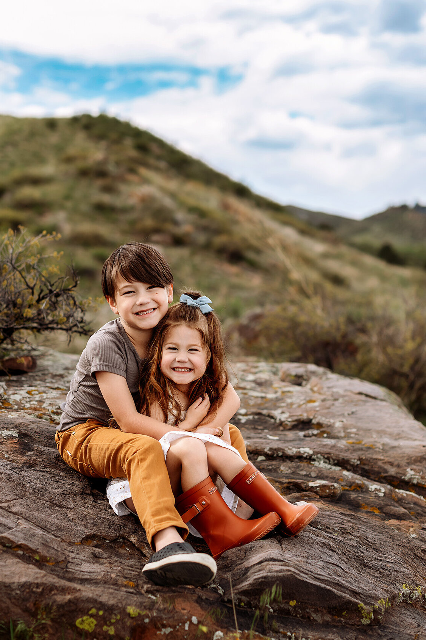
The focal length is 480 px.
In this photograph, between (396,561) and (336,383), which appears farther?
(336,383)

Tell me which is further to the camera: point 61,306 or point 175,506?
point 61,306

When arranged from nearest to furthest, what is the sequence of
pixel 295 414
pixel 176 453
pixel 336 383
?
1. pixel 176 453
2. pixel 295 414
3. pixel 336 383

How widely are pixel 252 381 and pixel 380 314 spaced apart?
11.0 ft

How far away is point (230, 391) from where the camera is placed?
2.85m

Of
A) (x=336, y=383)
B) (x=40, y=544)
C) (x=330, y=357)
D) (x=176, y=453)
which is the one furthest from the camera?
(x=330, y=357)

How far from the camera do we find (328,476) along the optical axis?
3217mm

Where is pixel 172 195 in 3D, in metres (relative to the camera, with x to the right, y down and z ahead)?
(-1.96, -6.08, 23.20)

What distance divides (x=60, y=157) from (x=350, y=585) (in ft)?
93.2

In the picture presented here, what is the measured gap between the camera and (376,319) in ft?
23.2

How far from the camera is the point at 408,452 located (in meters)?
3.51

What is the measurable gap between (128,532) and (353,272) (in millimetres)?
18848

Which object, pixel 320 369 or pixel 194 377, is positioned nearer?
pixel 194 377

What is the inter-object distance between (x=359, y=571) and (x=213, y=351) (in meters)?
1.34

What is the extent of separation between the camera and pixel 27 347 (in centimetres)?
447

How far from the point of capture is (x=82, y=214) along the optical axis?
1968 cm

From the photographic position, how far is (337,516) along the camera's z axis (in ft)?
9.10

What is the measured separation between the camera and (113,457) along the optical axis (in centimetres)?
241

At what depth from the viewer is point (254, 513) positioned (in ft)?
8.43

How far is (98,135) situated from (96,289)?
23.1 metres

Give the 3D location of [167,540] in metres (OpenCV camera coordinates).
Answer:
(-0.20, 0.95, 2.06)

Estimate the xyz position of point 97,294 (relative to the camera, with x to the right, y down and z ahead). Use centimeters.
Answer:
(-288, -65, 1192)

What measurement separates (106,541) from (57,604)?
0.43 meters
